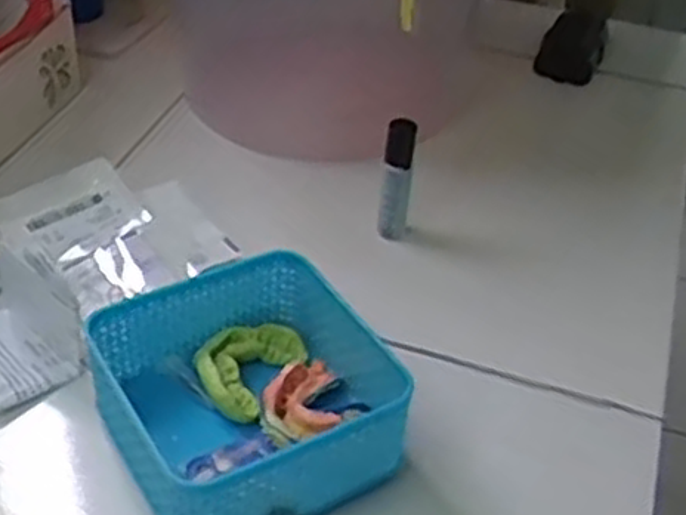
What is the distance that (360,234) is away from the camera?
0.67 m

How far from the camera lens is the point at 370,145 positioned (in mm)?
825

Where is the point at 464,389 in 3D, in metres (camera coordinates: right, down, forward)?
(0.072, 0.078, 0.571)

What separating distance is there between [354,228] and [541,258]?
13.5cm

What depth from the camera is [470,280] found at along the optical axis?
26.64 inches

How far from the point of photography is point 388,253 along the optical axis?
0.67 metres

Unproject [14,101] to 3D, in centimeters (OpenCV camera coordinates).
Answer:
(-23.5, -11.1, 68.7)

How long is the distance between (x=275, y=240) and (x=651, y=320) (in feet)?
0.90

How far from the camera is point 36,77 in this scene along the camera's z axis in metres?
0.71

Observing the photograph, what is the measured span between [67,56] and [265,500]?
17.31 inches

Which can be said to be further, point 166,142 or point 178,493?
point 166,142

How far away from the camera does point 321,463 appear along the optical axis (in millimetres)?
453

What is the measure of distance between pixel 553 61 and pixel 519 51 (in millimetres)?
44

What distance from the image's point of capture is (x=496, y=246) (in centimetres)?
67.8

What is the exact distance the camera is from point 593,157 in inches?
32.21

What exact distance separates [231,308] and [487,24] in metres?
0.44

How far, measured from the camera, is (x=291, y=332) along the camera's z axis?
0.55 m

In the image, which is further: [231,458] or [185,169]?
[185,169]

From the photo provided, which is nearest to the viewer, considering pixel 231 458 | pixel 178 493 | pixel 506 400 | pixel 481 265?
pixel 178 493

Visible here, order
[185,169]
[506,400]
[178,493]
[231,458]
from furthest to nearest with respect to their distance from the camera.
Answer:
[185,169] → [506,400] → [231,458] → [178,493]

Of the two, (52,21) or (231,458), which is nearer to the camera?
(231,458)

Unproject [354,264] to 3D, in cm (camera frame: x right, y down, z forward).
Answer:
(0.8, 0.5, 69.3)

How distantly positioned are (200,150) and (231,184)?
3.9 centimetres
